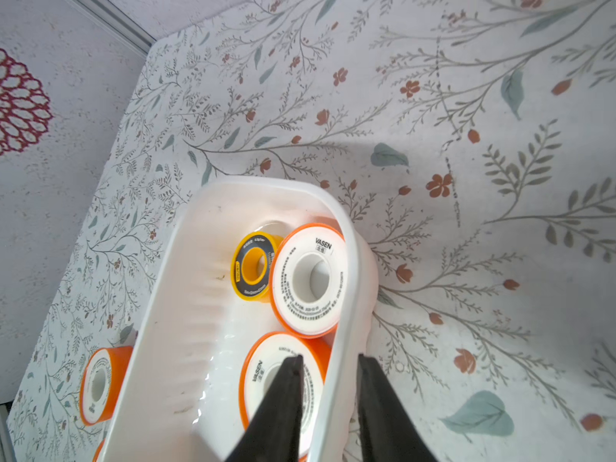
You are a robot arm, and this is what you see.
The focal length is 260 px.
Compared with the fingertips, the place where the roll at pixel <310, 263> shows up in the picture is higher.
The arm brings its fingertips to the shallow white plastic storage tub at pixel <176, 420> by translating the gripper 13.0 cm to the left, 14.8 cm down and 6.3 cm forward.
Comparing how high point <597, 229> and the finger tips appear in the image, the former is higher.
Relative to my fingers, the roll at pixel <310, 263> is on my left.
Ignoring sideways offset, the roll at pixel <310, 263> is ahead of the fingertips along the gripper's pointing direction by 9.4 cm.
